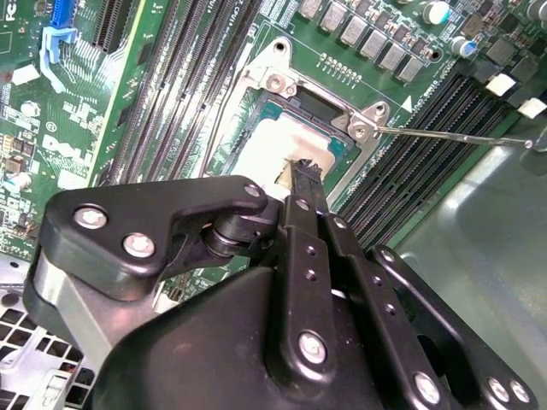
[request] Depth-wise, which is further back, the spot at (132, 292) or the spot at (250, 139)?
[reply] spot at (250, 139)
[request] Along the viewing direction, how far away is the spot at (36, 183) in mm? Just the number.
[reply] 186
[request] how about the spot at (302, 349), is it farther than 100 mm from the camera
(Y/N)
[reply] N.
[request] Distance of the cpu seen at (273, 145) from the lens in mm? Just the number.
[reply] 166
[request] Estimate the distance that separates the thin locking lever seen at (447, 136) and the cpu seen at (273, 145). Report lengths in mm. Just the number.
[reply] 77
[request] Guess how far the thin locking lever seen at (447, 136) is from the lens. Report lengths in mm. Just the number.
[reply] 122
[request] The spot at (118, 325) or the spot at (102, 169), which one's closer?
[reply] spot at (118, 325)
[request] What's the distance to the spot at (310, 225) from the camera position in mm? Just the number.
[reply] 113
